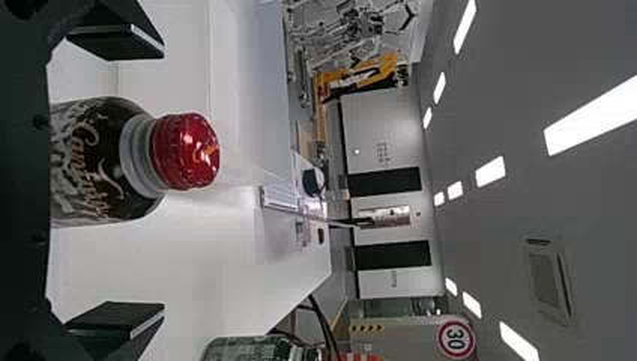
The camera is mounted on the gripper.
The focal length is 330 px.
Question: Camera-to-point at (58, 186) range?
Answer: 134 millimeters

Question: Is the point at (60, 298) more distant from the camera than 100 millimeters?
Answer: yes

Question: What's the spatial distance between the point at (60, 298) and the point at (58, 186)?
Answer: 132 millimeters

